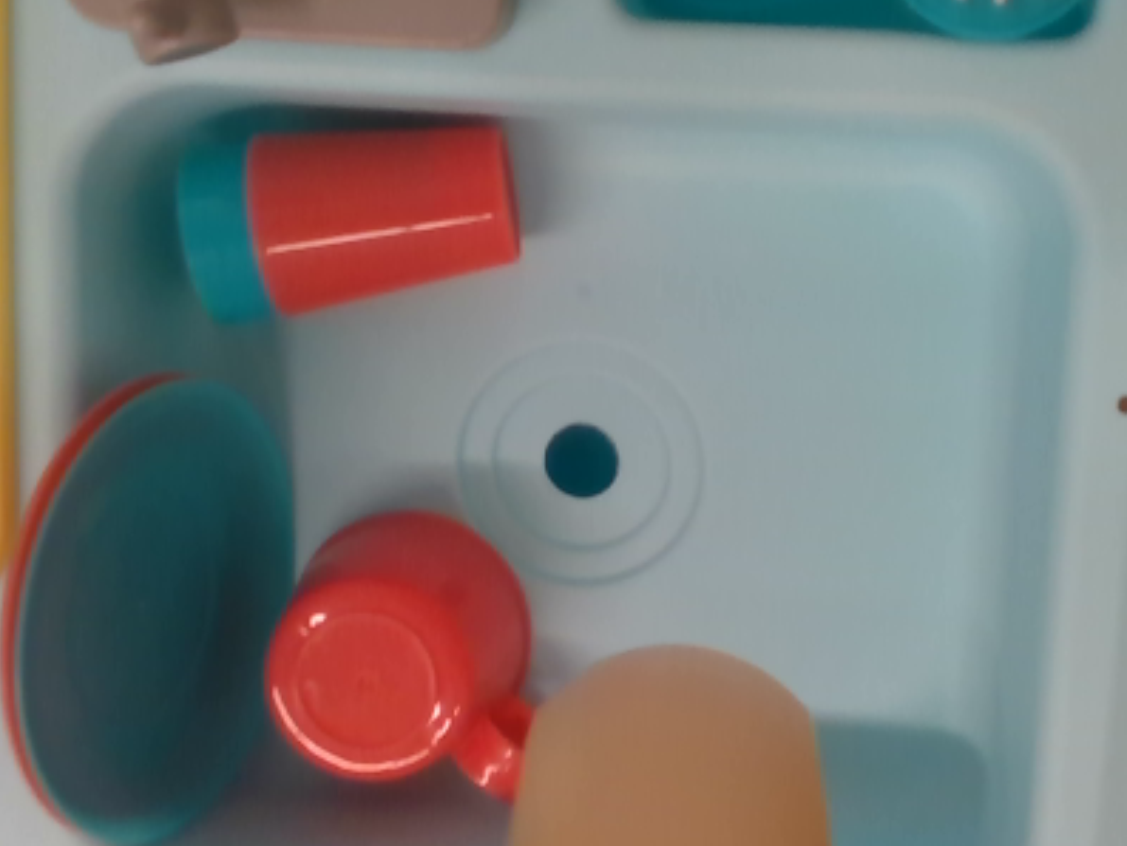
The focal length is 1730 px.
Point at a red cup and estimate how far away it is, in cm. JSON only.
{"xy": [401, 651], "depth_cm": 37.7}
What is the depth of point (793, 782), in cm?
15.8
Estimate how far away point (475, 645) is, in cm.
38.8
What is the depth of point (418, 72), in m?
0.335
